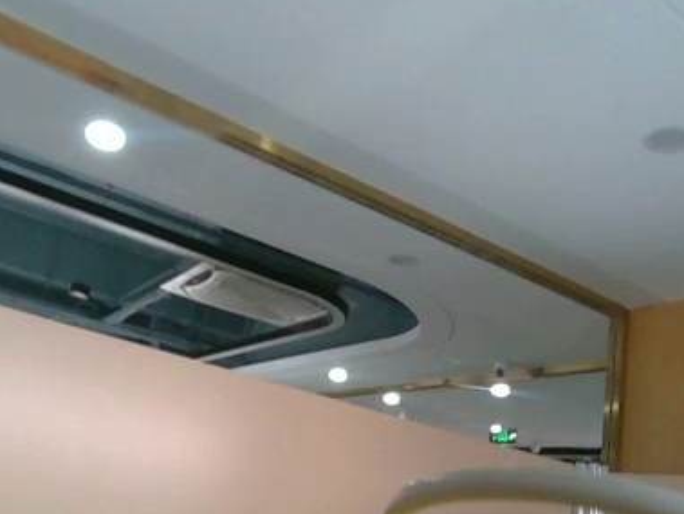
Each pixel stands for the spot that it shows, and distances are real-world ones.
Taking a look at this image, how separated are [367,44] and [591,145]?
2.556 ft

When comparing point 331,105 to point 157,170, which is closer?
point 331,105

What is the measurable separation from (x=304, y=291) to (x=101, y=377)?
3115 millimetres

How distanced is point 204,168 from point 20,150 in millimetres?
753

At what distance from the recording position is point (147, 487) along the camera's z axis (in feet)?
2.12

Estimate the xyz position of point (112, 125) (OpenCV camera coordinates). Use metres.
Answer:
(-0.784, -0.446, 2.493)

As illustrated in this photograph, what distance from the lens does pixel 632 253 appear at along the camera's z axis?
9.423 feet

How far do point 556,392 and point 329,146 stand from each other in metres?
2.77

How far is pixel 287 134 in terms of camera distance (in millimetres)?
2436

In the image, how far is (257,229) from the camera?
317.5cm

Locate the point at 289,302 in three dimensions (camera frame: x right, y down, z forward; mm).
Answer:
(-299, 264, 4091)

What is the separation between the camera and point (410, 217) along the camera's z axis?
9.198 feet

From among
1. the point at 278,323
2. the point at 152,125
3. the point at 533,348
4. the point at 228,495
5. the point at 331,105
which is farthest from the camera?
the point at 278,323

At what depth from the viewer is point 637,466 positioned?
312.1cm

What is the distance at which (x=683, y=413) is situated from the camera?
3.03 metres

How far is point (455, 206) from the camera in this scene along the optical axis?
2.74 meters

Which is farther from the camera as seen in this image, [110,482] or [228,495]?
[228,495]
